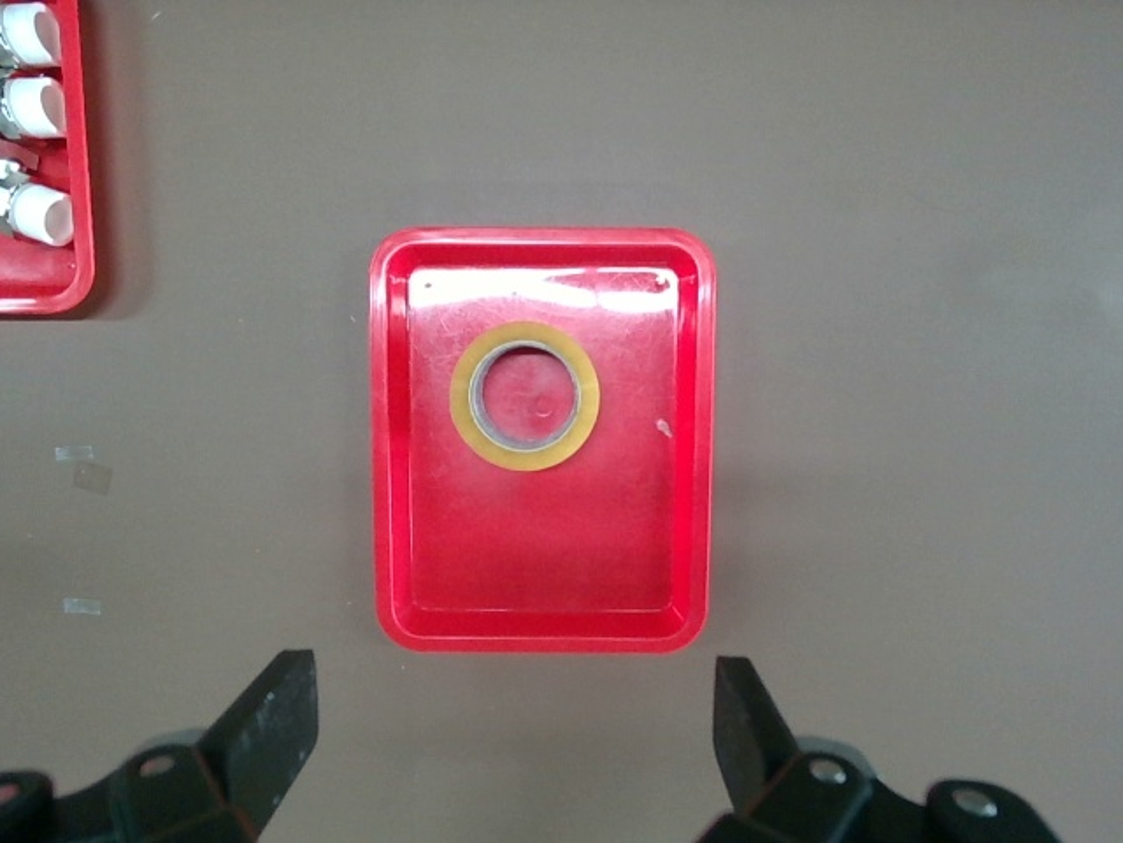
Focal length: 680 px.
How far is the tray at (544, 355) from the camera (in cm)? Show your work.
True size ≈ 32.9 cm
Opposite edges: (543, 230), (543, 650)
Size in pixels = 650 - 230 = 420 px
Distance from the camera = focal length · true size / size in pixels = 680 · 32.9 / 420 = 53.3 cm
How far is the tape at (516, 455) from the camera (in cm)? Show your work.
True size ≈ 11.2 cm
Opposite edges: (450, 396), (599, 396)
Size in pixels = 599 - 450 = 149 px
Distance from the camera = focal length · true size / size in pixels = 680 · 11.2 / 149 = 51.1 cm
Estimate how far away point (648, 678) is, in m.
0.58
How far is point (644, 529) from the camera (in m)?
0.56
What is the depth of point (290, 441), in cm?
56.1
